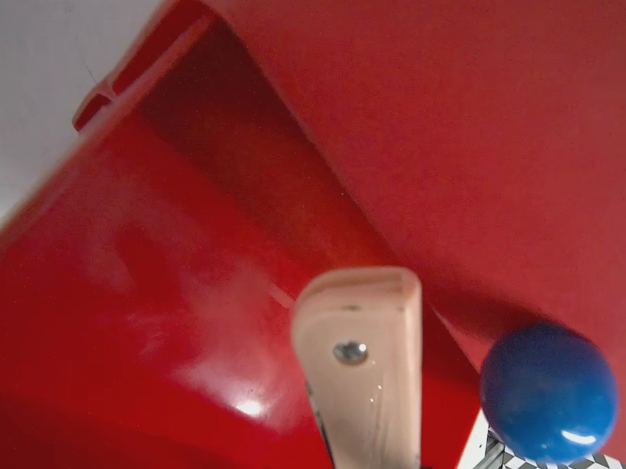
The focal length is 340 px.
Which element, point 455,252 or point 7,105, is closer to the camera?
point 455,252

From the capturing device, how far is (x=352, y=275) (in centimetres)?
6.5

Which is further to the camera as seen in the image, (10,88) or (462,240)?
(10,88)

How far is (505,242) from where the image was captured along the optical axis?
0.213 ft

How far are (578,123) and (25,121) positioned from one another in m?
0.192

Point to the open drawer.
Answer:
[81, 351]

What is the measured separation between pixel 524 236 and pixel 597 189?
0.016 meters

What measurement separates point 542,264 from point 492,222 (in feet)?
0.046

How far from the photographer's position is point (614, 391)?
6.6 cm

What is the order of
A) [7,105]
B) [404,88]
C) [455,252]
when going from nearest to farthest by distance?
[404,88]
[455,252]
[7,105]

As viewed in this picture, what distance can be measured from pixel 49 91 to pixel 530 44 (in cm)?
18.5

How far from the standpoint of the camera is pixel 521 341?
0.077 metres

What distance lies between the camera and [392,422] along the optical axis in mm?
66

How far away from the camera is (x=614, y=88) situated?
0.039m

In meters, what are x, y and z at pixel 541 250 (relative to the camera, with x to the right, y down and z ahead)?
(0.044, 0.003, 0.061)

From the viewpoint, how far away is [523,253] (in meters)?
0.065

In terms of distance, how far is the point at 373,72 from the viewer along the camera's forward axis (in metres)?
0.055

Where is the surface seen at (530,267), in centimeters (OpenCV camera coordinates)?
(4.6, 0.6, 6.6)

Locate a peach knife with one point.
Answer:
(365, 378)
